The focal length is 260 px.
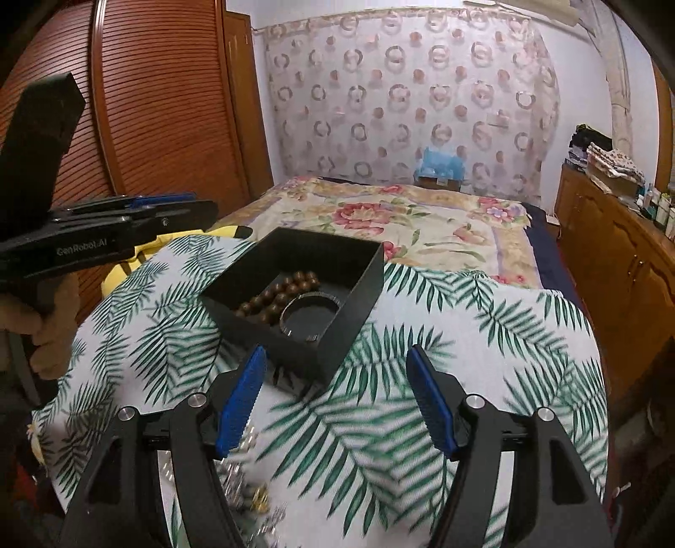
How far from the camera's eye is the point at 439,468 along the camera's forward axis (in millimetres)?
131

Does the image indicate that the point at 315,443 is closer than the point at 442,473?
No

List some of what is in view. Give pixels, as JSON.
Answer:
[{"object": "silver bangle", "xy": [310, 314]}, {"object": "leaf-print cloth", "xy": [418, 424]}]

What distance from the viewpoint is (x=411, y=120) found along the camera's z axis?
5.175 ft

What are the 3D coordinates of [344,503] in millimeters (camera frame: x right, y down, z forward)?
(5, 139, 121)

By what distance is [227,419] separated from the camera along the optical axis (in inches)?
2.67

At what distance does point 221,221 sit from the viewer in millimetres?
1028

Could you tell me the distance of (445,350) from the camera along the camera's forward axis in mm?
204

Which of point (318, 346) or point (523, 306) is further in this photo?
point (523, 306)

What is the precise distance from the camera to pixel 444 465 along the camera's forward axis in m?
0.13

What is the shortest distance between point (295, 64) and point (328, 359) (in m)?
2.31

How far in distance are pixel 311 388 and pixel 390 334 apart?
8.5 centimetres

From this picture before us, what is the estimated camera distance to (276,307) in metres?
0.25

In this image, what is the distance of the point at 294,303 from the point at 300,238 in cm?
7.2

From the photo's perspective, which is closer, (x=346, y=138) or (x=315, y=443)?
(x=315, y=443)

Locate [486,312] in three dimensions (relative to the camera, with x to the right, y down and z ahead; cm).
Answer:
(15.0, 2.8, 22.9)

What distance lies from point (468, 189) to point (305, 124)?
140.7 cm

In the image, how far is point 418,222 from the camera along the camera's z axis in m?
1.00
